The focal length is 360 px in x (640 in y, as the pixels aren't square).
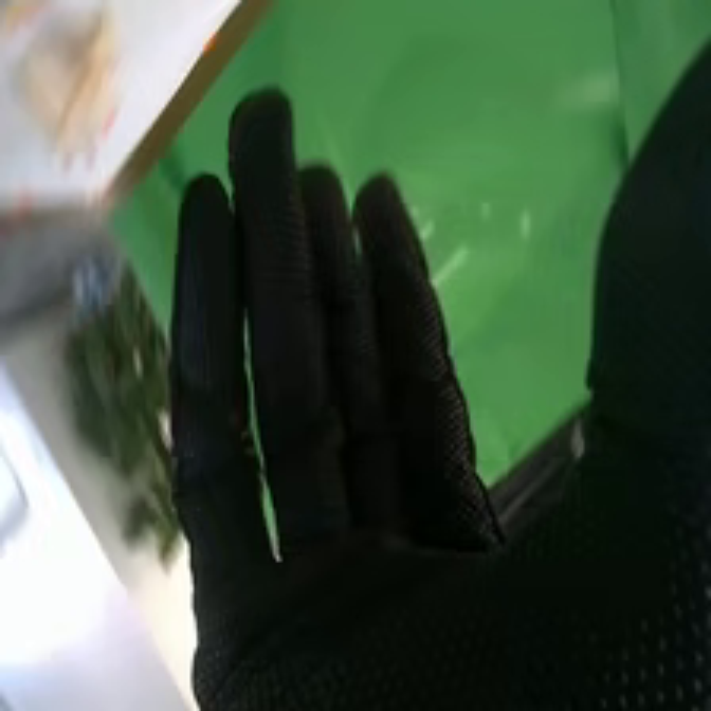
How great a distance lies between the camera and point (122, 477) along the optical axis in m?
2.77

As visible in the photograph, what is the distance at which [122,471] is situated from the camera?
2788 millimetres

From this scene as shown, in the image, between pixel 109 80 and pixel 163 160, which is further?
pixel 163 160

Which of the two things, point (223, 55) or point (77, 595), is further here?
point (77, 595)

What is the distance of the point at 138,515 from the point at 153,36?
120.00 inches

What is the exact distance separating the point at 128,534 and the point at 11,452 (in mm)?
763

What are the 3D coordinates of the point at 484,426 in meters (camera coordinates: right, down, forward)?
(0.516, 0.172, 1.477)

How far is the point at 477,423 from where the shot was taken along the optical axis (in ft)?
4.84

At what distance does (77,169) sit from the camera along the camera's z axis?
362 millimetres

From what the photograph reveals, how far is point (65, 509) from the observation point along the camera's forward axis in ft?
7.93

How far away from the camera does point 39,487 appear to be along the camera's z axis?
7.741ft

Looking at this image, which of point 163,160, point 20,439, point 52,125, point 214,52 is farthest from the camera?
point 20,439

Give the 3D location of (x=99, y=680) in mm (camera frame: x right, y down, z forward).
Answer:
(-1856, 1323, 2547)

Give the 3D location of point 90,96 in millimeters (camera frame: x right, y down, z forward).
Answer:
(-221, -118, 292)

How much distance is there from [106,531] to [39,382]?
28.71 inches

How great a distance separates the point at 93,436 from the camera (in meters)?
2.67

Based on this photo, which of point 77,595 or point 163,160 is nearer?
point 163,160

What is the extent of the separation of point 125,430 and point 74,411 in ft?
1.08

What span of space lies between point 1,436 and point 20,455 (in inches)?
4.55

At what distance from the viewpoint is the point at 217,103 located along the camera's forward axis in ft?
3.85

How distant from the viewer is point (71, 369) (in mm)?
2650

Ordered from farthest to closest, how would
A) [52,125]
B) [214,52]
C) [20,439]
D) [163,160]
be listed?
[20,439] > [163,160] > [214,52] > [52,125]

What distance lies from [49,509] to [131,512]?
50.4 centimetres
